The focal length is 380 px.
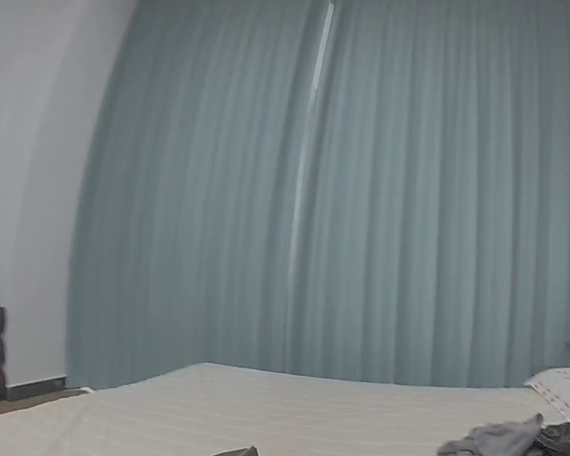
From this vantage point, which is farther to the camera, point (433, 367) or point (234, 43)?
point (234, 43)

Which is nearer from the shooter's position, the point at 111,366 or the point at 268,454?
the point at 268,454

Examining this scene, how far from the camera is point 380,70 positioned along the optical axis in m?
2.114

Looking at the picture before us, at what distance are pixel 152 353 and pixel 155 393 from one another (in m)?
1.123

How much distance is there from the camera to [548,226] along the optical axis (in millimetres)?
1645

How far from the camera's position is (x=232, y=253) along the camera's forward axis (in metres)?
2.203

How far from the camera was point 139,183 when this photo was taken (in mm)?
2521

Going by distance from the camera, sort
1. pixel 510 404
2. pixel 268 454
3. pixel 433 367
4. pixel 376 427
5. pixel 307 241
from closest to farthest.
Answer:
pixel 268 454 → pixel 376 427 → pixel 510 404 → pixel 433 367 → pixel 307 241

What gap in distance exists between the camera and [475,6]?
2009mm

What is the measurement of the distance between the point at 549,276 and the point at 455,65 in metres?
1.343

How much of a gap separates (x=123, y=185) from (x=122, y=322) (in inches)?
34.10

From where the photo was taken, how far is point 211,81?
2484mm

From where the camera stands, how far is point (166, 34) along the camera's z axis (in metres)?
2.733

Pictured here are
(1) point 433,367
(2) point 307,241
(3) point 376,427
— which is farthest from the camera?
(2) point 307,241

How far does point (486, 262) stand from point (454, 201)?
1.223 feet

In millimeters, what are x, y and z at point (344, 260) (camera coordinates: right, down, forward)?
(309, 170, 1977)

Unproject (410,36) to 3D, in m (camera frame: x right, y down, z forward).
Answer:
(0.683, -1.188, 2.100)

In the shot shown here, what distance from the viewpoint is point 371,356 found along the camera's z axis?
184.0 centimetres

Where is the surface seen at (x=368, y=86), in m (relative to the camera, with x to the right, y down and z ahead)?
(0.446, -0.833, 2.116)

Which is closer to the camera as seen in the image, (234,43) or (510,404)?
(510,404)

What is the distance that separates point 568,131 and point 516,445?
1.873 meters

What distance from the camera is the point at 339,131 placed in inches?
83.48

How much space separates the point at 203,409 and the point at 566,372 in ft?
4.511
